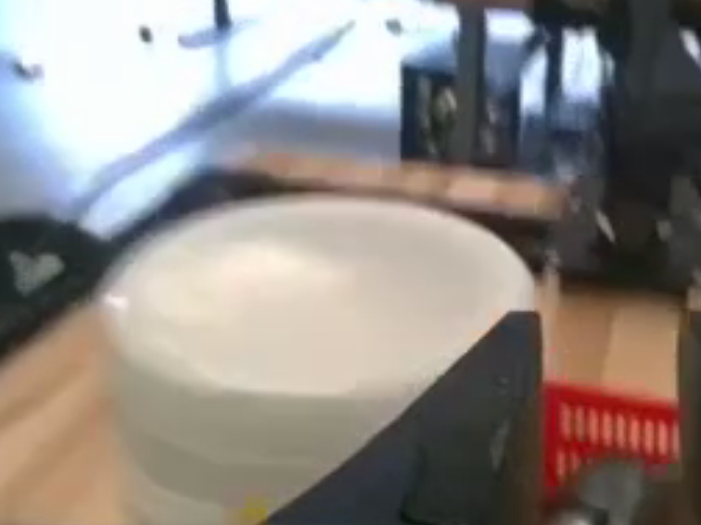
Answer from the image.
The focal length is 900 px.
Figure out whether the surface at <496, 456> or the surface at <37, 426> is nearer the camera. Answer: The surface at <496, 456>.
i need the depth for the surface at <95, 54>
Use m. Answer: 4.545 metres.
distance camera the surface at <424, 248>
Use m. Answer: 0.248 metres.
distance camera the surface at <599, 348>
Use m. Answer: 0.592 metres.
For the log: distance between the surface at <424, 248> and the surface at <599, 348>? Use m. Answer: 0.379 metres.
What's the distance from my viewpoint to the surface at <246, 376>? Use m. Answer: 0.197 metres.
